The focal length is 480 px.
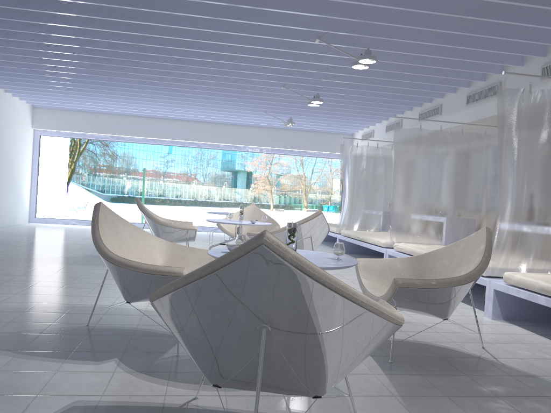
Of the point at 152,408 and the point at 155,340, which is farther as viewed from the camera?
the point at 155,340

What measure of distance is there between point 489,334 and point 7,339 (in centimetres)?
303

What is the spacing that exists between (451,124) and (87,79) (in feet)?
17.6

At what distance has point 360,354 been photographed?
1488mm

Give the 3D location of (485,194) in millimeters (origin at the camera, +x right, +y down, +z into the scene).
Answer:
(2719, -157, 6189)

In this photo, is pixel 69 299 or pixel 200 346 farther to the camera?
pixel 69 299

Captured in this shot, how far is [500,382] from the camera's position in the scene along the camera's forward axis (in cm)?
238

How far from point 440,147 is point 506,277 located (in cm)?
278

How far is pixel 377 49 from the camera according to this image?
493cm

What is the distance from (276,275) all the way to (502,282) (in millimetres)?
3108

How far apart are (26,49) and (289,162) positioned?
7.56 metres

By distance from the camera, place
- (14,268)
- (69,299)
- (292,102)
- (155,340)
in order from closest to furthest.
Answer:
(155,340)
(69,299)
(14,268)
(292,102)

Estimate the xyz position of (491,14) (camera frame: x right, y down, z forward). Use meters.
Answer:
(1.80, -1.60, 3.98)

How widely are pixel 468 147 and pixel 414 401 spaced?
4761 mm

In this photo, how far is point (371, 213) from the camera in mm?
8303

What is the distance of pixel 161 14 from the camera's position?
460 cm

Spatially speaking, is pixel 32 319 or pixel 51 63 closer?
pixel 32 319

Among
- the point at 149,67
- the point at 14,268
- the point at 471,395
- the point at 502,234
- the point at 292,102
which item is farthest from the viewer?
the point at 292,102

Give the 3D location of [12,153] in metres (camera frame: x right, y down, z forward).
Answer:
(-5.03, -1.02, 9.14)

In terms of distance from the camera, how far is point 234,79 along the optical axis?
6.81 m

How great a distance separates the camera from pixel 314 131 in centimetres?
1095

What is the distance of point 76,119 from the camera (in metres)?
10.2

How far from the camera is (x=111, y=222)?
9.51 ft
